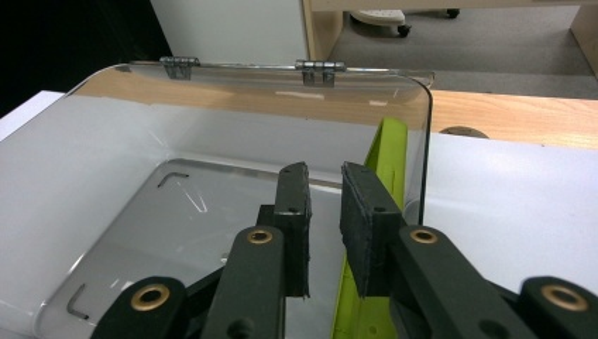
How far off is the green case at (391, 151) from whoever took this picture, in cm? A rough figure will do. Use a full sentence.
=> The green case at (391, 151) has a depth from the camera of 15 centimeters.
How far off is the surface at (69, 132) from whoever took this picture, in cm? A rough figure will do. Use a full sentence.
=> The surface at (69, 132) has a depth from the camera of 21 centimeters.
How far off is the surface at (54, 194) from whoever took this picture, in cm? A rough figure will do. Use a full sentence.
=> The surface at (54, 194) has a depth from the camera of 21 centimeters.
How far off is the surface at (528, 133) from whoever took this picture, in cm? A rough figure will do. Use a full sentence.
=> The surface at (528, 133) has a depth from the camera of 28 centimeters.
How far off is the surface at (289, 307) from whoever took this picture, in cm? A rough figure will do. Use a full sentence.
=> The surface at (289, 307) has a depth from the camera of 19 centimeters.
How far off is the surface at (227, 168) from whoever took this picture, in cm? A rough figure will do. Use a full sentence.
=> The surface at (227, 168) has a depth from the camera of 28 centimeters.
